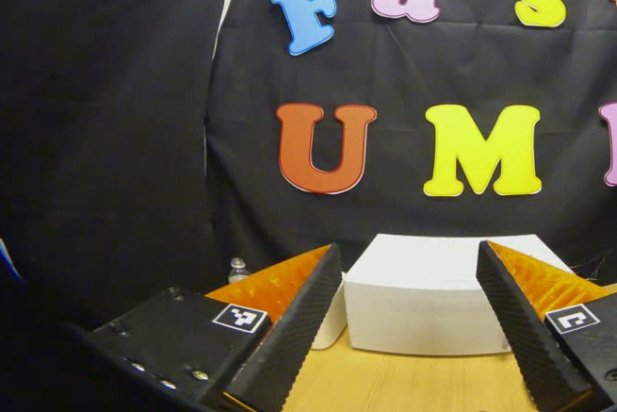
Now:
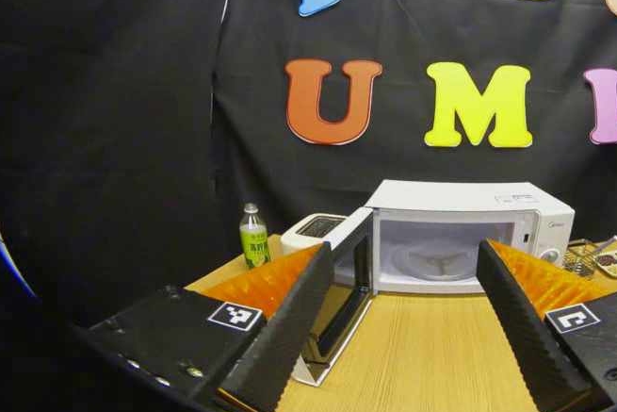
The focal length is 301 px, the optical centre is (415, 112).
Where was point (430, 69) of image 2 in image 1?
[429, 113]
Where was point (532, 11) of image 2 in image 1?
[541, 41]
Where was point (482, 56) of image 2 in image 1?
[487, 95]
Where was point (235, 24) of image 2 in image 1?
[225, 63]
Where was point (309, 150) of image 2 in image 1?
[304, 199]
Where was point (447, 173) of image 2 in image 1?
[449, 223]
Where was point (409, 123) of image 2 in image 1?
[407, 172]
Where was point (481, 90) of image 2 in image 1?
[486, 134]
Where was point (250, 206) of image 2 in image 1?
[237, 261]
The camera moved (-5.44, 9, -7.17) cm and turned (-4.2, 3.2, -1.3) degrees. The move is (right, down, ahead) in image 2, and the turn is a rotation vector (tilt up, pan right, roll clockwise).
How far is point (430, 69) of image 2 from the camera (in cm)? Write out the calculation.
Same point in image 1: (429, 113)
Lens distortion: too large to triangulate
Depth ≈ 93.0 cm
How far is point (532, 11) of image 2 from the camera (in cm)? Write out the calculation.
Same point in image 1: (541, 41)
Lens distortion: too large to triangulate
Depth ≈ 94.0 cm
